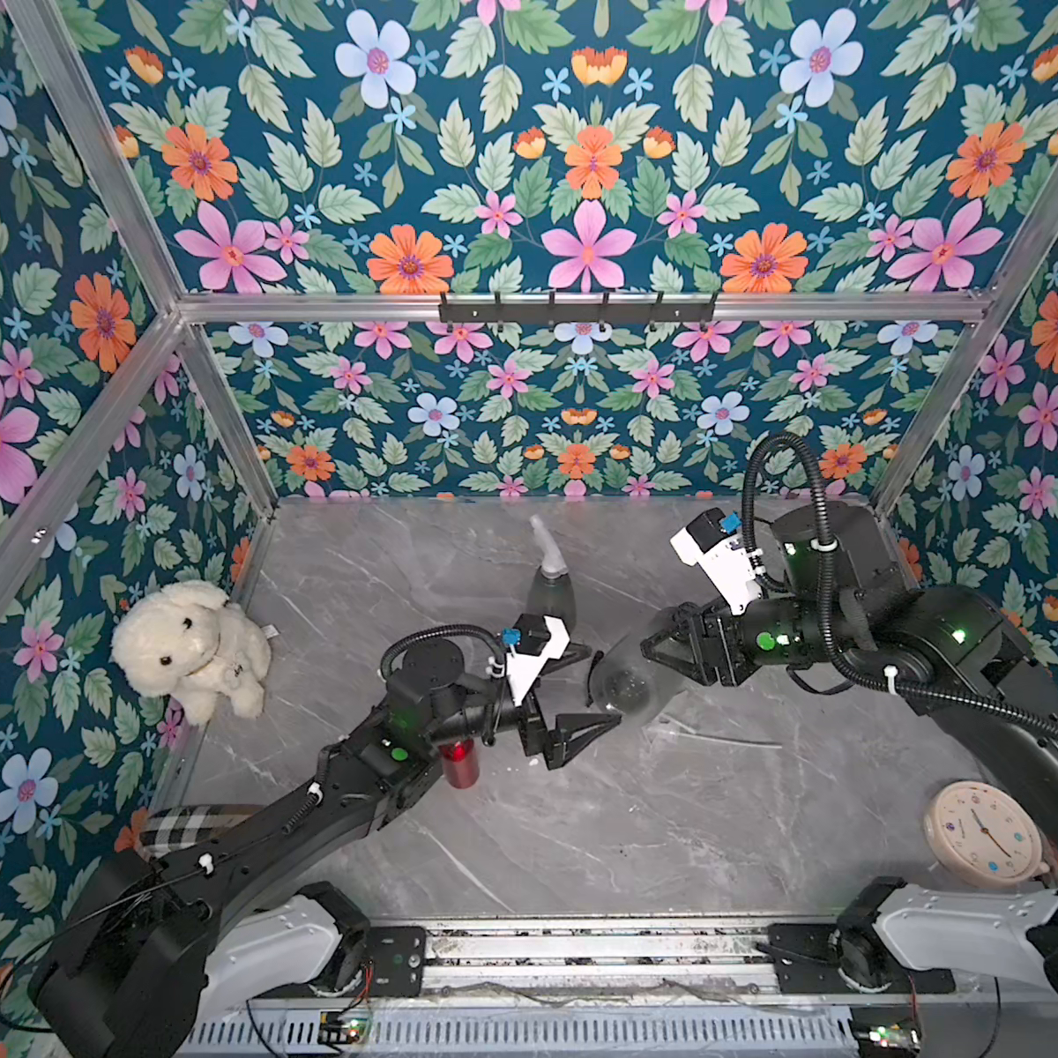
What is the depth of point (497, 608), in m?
1.085
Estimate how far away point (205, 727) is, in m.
0.960
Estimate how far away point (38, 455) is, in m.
0.724
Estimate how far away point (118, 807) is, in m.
0.861
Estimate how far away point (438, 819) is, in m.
0.861
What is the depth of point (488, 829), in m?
0.857
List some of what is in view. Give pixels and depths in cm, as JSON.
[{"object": "aluminium frame", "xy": [184, 318], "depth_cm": 94.9}, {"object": "aluminium base rail", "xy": [395, 957], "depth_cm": 75.6}, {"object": "white plush teddy bear", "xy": [188, 643], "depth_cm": 83.5}, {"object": "black hook rail", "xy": [499, 313], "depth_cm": 93.8}]
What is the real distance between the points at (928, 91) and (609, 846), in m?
0.993
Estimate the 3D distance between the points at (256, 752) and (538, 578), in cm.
47.5
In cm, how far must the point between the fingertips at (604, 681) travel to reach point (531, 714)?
10.8
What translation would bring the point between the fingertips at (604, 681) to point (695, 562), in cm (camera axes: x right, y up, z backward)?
7.0, 12.9, 12.2
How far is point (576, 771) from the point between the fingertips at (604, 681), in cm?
26.5
